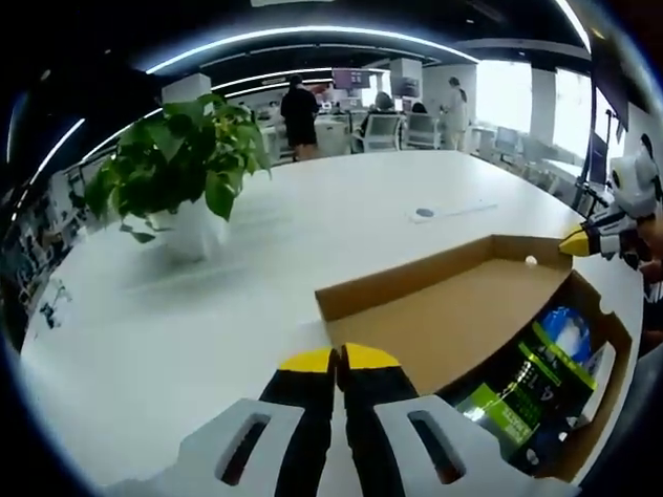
farther target (the spot at pixel column 457, row 107, the spot at pixel column 247, row 193) ... The spot at pixel column 457, row 107
farther target (the spot at pixel column 182, row 293, the spot at pixel column 456, row 107) ... The spot at pixel column 456, row 107
farther target (the spot at pixel column 435, row 387, the spot at pixel column 307, row 382) ... The spot at pixel column 435, row 387
the spot at pixel column 335, row 184 depth value ... 24.8 inches
measured distance the spot at pixel column 456, row 107 to the spot at pixel column 435, row 387 ... 152.3 inches
the spot at pixel column 182, row 293 → the spot at pixel column 457, row 107 length ... 153.7 inches
